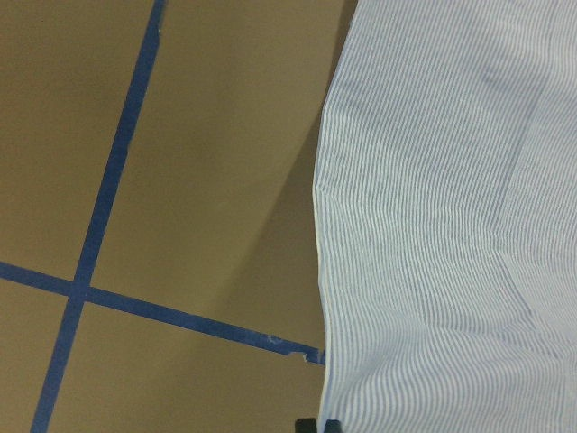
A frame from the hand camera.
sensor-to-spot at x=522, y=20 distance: 0.26 metres
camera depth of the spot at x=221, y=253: 0.26 metres
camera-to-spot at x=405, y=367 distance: 0.21 metres
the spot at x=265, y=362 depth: 0.26 metres
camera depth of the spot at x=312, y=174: 0.26 metres
